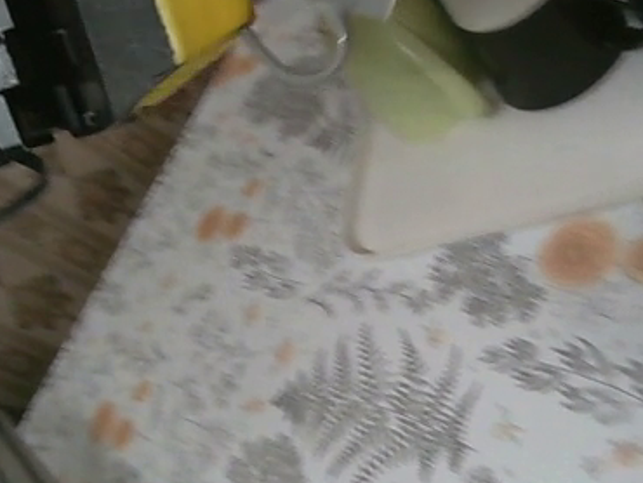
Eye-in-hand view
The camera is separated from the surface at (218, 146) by 0.693 metres.
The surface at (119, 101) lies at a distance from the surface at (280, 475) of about 0.266 metres.
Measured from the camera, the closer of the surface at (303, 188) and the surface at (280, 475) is the surface at (280, 475).
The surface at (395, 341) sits 0.420 metres from the camera.
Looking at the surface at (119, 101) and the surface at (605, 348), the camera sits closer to the surface at (119, 101).
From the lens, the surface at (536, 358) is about 0.353 metres away.
